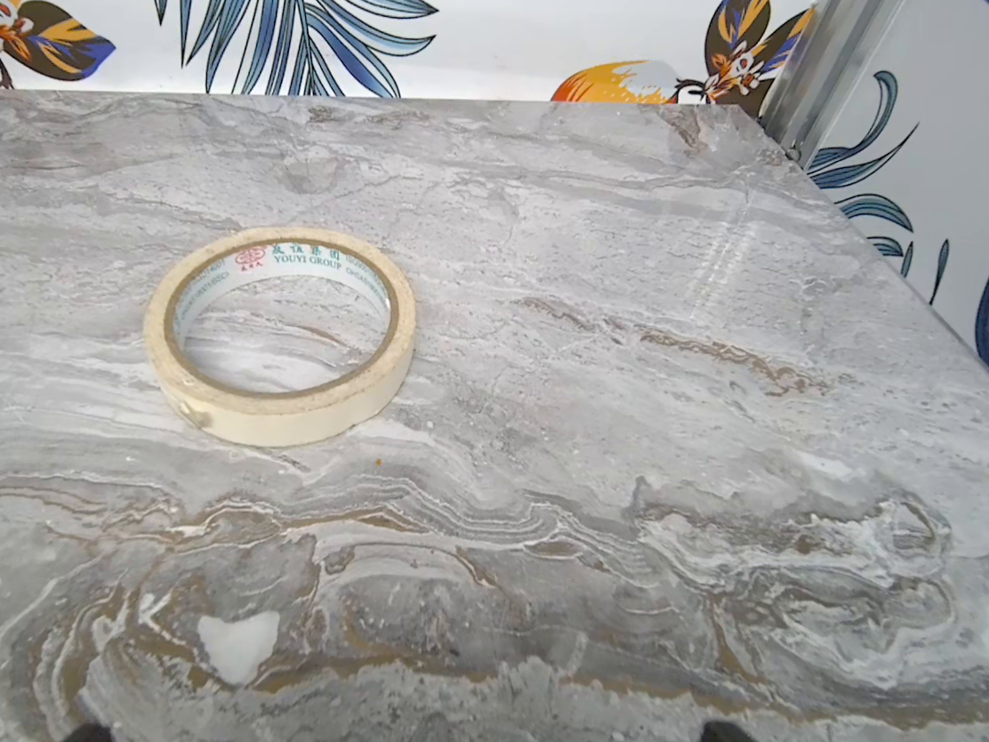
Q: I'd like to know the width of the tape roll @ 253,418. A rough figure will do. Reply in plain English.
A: Edge to edge, the tape roll @ 253,418 spans 93 mm.
